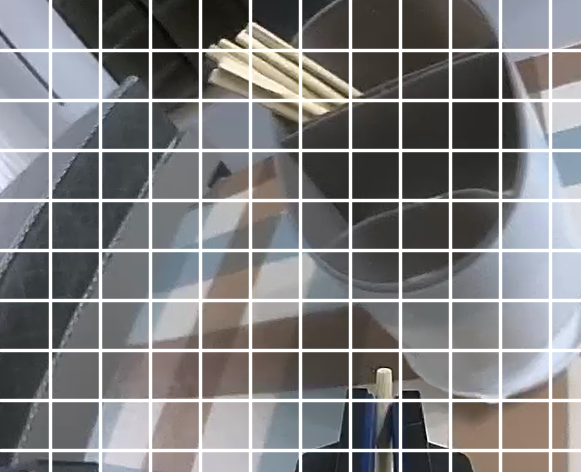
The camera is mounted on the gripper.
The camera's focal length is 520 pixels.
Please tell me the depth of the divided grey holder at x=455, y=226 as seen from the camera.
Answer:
0.18 m.
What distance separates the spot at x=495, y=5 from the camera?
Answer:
1.36 m.
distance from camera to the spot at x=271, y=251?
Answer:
0.45 m.
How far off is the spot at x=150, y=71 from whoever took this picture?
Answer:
2.20 m.
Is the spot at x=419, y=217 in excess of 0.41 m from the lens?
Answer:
No.
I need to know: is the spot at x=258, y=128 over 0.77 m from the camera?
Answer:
Yes.
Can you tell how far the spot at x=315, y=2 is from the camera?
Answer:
1.70 m.
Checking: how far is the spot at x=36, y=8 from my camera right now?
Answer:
2.05 m.
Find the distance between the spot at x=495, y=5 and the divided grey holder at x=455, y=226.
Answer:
1.46 m.
